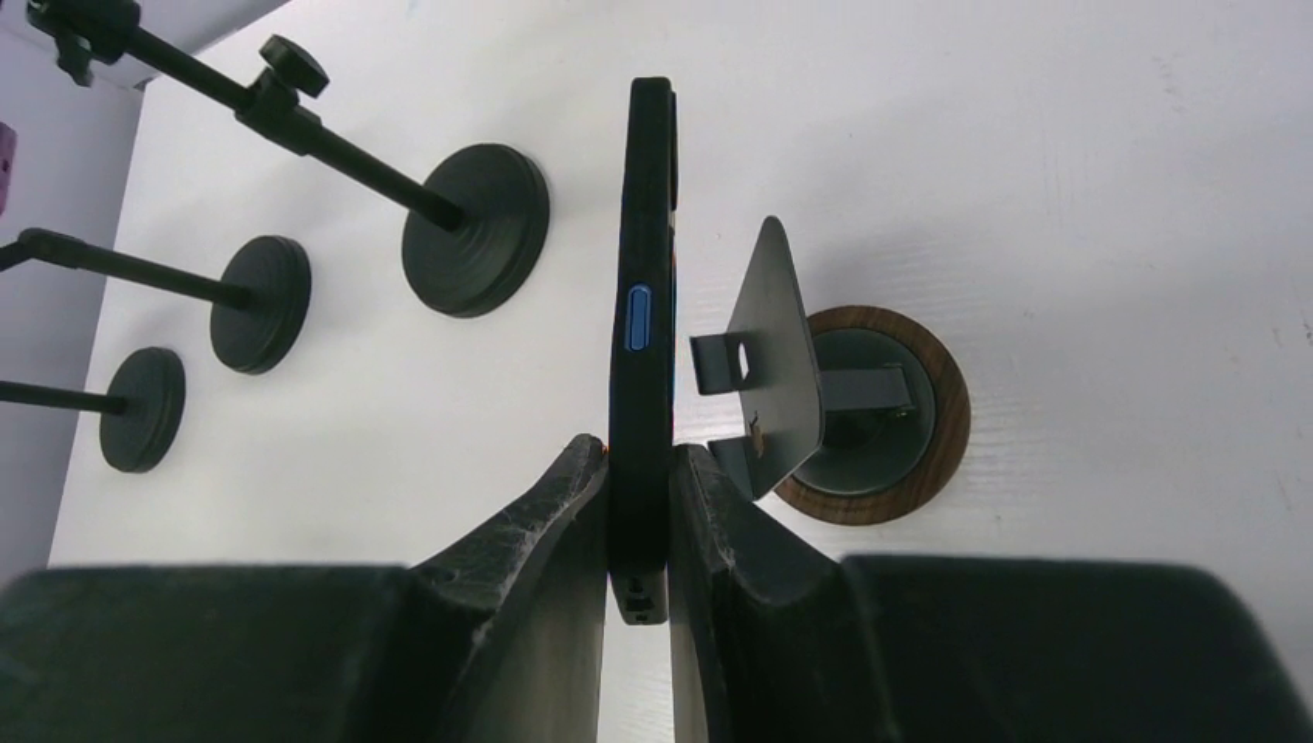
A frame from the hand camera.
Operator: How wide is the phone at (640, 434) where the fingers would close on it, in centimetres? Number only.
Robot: 1.3
